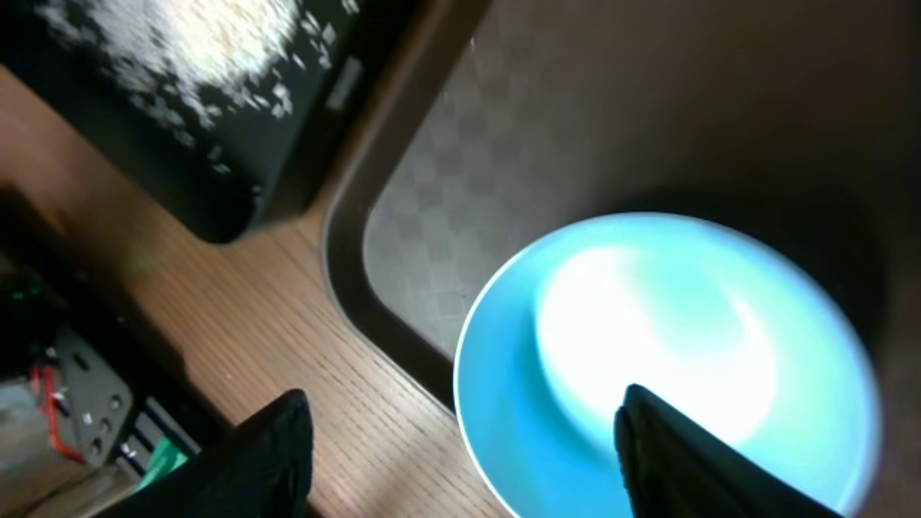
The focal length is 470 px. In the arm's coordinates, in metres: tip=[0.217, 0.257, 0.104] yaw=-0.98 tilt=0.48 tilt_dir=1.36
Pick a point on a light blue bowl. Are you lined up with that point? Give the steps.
Light blue bowl: at (549, 466)
Where the gripper would land: (536, 329)
Offset right in the picture ≈ 0.006 m
Offset up in the picture ≈ -0.052 m
Picture right, in the arm's axes = (cos(yaw), sin(yaw)) = (cos(-0.98), sin(-0.98)) = (0.557, -0.830)
Picture up, in the arm's axes = (-sin(yaw), cos(yaw)) = (0.830, 0.557)
Move = offset right × picture right + offset up × picture up = 0.006 × (0.557, -0.830) + (-0.052) × (0.830, 0.557) = (-0.040, -0.034) m
Goal = tip + move = (0.217, 0.257) + (-0.040, -0.034) = (0.177, 0.223) m
Length of the move = √((-0.040)² + (-0.034)²) = 0.052 m
Lined up (within 0.02 m)? 0.052 ≥ 0.02, so no
